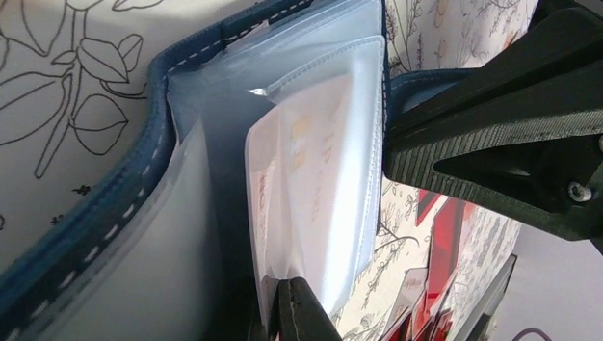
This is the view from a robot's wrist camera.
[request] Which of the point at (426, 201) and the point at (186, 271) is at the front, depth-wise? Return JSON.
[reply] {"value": "point at (186, 271)"}
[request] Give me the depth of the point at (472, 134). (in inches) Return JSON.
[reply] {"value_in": 5.2}
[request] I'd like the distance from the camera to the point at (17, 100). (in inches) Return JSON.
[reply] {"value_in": 2.0}
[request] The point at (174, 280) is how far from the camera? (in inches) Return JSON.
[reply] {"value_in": 3.1}
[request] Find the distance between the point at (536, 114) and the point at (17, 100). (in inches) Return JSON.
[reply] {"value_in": 5.1}
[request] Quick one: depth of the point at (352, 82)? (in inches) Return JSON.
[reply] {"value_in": 4.5}
